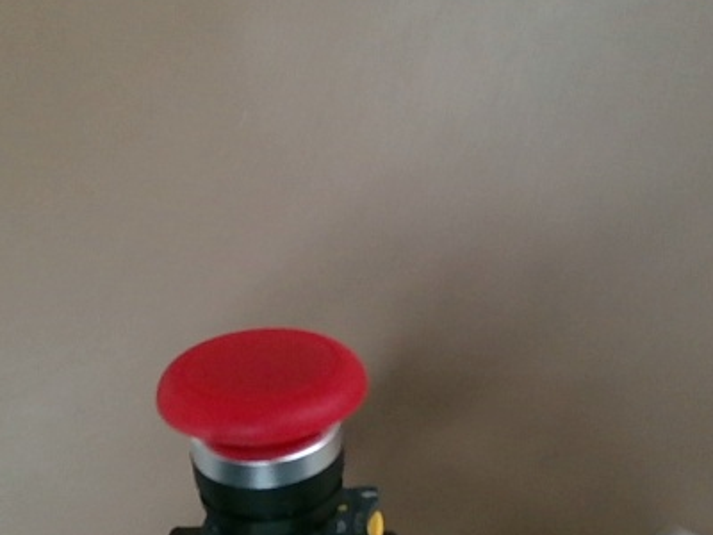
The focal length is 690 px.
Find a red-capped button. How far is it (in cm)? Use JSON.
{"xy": [259, 391], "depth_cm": 12.8}
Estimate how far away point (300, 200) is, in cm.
38.7
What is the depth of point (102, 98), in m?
0.39
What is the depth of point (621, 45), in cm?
34.3
